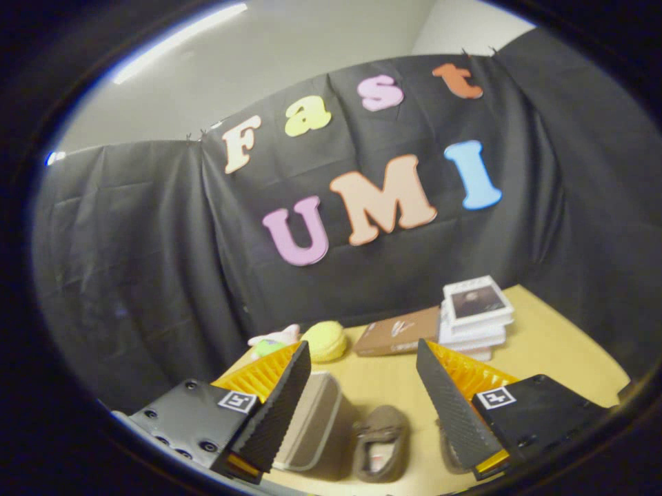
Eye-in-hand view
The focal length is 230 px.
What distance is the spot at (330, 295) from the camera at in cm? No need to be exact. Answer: The depth is 106 cm.
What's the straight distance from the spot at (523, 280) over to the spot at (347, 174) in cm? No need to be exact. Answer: Looks like 97 cm.
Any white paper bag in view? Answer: No.
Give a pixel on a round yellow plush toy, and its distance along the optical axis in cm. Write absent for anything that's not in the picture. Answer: (325, 340), 66 cm
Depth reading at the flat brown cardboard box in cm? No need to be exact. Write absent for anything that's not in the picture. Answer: Its depth is about 63 cm.
